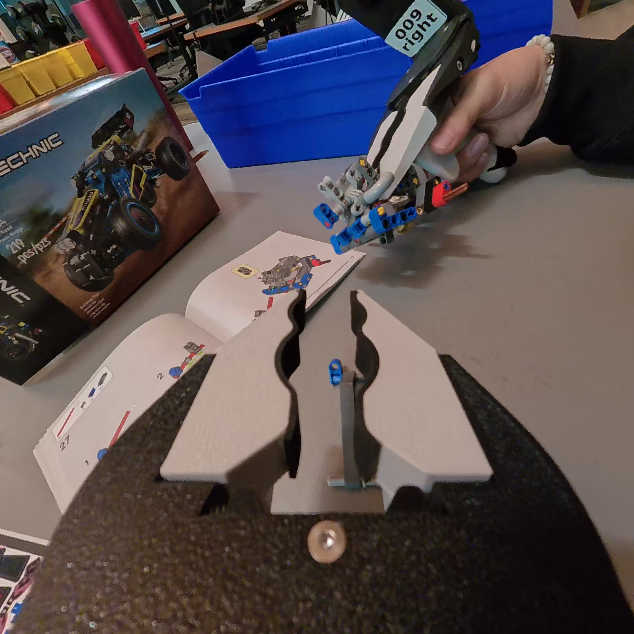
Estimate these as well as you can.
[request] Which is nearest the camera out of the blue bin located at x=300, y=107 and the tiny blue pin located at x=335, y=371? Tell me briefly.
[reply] That's the tiny blue pin.
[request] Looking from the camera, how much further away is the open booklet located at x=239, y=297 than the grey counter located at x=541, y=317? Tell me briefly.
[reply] 2.6in.
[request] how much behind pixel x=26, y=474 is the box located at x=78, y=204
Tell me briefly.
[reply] Around 2.2in deeper.
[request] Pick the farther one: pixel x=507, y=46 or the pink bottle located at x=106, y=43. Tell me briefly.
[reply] The more distant is the pink bottle located at x=106, y=43.
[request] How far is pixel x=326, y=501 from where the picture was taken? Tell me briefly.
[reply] 6.1in or so.
